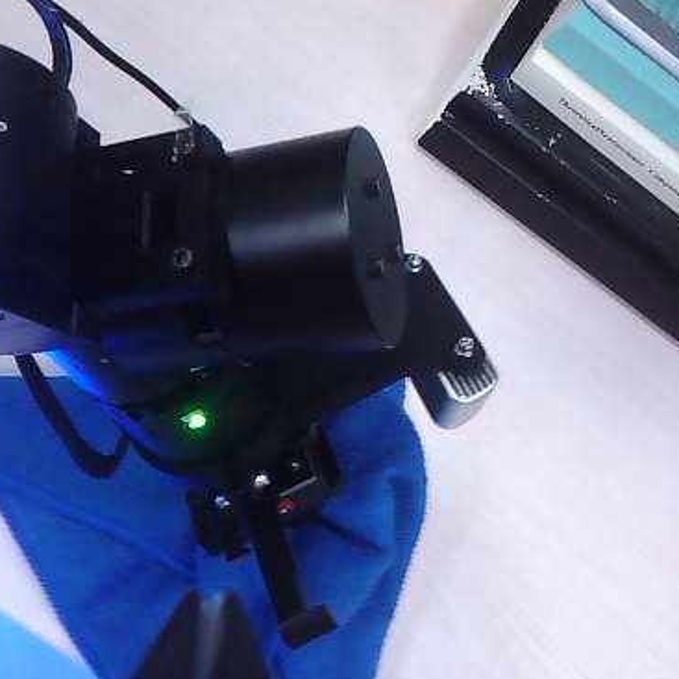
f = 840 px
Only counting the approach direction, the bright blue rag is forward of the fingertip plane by 0.188 m.
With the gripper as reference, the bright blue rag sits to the left.
